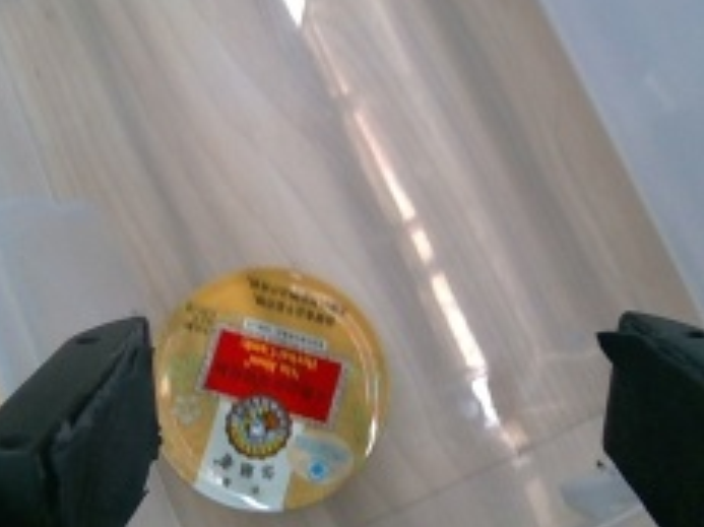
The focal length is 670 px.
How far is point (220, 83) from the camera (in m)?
0.233
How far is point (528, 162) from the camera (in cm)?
24.3
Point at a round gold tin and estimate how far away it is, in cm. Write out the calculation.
Location: (272, 388)
Endpoints: (271, 269), (271, 510)
Size in the image = 510 - 269 = 241 px
Actual size ≈ 6.8 cm
Depth = focal length · actual size / size in the image = 670 · 6.8 / 241 = 18.9 cm
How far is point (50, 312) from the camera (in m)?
0.210
